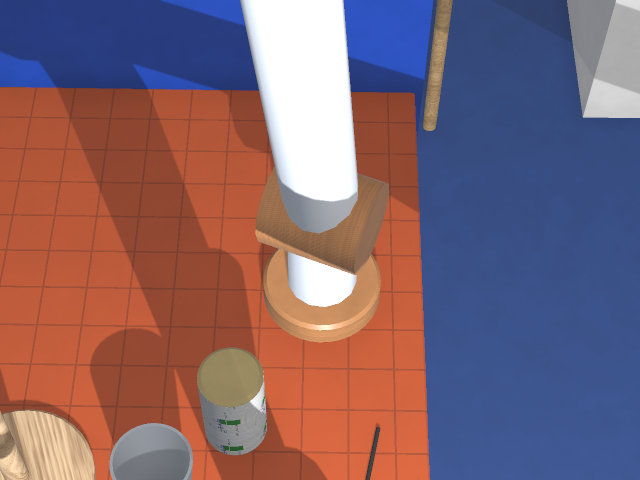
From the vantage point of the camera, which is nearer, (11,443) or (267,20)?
(267,20)

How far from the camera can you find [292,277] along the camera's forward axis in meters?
1.352

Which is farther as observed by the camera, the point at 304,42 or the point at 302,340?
the point at 302,340

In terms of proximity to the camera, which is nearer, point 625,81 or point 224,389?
point 224,389

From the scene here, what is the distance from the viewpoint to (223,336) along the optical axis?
1.385 metres

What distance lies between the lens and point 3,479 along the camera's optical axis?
1.273m

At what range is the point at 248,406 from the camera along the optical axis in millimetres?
1217

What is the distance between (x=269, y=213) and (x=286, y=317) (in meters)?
0.160

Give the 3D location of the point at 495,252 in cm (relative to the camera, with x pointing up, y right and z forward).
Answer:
(-2.4, 34.3, 241.7)

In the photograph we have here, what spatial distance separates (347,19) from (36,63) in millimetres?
396

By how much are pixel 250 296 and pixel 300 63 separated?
50.9 cm

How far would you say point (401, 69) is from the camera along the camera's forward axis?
61.00 inches

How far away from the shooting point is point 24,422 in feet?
4.294

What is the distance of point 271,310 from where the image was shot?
4.532 ft

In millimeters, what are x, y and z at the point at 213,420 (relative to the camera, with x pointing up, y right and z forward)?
(-181, -107, 1243)

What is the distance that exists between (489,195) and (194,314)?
1209mm

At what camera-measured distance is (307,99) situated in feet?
3.283
